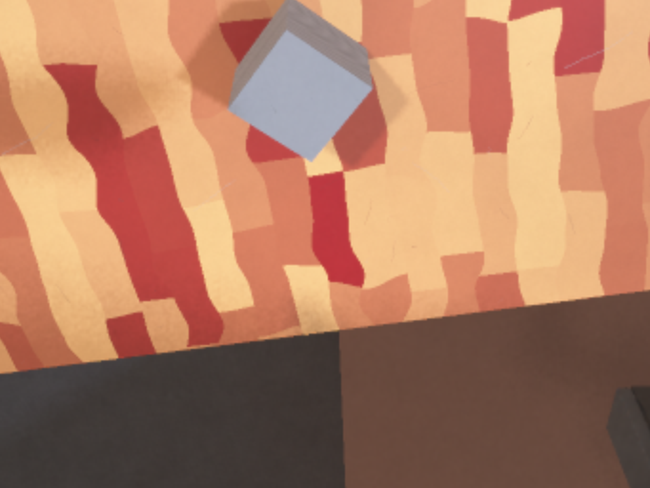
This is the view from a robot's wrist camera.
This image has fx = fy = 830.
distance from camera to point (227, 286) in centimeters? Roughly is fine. About 26cm
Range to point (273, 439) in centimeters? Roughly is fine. About 134cm
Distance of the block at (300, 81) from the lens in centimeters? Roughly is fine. About 20cm
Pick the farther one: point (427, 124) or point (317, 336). Point (317, 336)
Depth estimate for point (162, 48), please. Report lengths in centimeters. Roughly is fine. About 22cm
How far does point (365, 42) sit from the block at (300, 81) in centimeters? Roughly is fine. About 3cm
